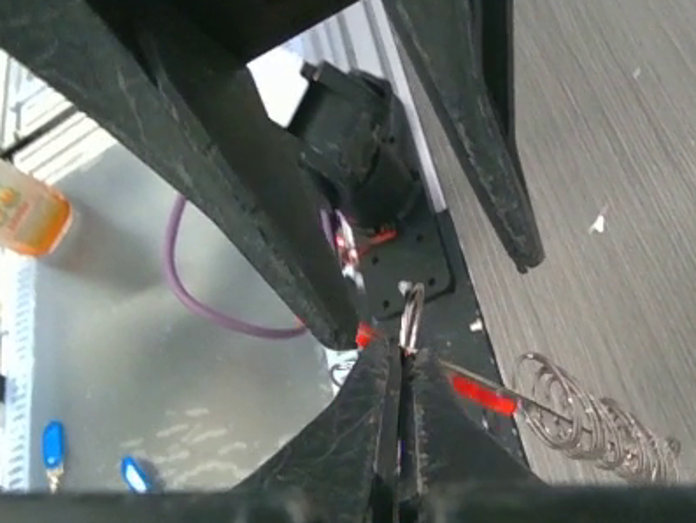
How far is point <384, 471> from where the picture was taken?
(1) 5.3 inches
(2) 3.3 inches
(2) 3.3 inches
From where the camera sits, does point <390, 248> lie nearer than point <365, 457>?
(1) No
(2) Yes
(1) No
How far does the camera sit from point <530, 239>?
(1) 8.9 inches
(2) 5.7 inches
(2) 5.7 inches
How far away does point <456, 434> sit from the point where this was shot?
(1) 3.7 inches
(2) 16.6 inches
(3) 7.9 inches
(1) 3.7 inches
